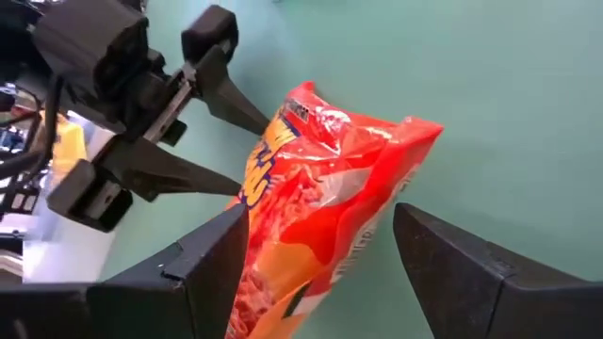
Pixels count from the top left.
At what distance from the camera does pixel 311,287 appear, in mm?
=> About 121 millimetres.
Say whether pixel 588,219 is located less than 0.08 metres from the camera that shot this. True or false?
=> False.
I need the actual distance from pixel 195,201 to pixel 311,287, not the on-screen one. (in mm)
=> About 196 millimetres.
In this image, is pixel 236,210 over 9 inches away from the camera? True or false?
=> False.
